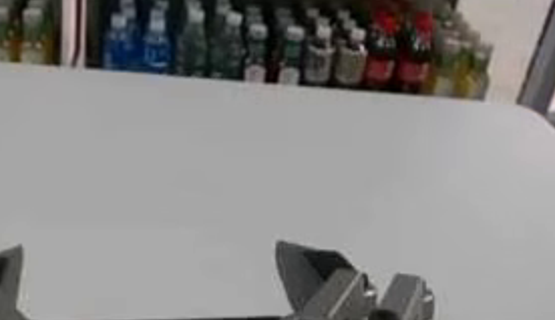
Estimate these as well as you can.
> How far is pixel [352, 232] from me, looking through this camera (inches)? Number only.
17.0
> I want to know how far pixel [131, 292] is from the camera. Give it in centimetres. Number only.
34.1
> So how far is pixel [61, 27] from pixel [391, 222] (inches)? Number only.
41.1
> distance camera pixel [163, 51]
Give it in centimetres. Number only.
139.7
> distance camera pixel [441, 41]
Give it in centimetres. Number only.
150.9
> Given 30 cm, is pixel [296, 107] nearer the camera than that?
No.
